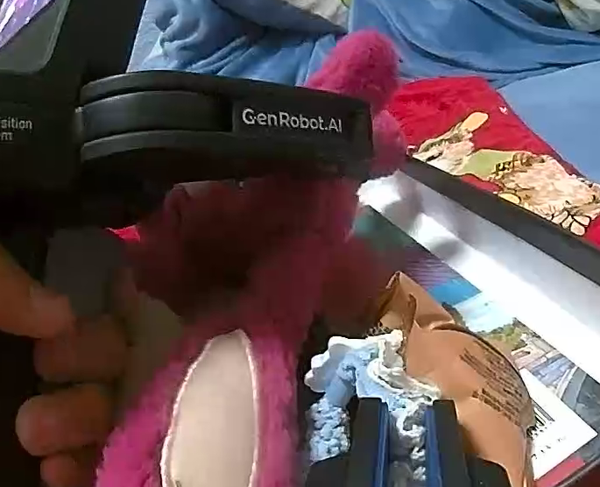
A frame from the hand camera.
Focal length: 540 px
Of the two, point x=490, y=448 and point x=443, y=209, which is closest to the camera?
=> point x=490, y=448
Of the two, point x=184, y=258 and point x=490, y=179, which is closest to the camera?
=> point x=184, y=258
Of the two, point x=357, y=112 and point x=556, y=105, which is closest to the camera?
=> point x=357, y=112
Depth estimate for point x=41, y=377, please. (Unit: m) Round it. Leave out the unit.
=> 0.12
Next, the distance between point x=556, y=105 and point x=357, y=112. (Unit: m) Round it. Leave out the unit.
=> 0.39
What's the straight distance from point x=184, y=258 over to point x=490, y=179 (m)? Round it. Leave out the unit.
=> 0.24
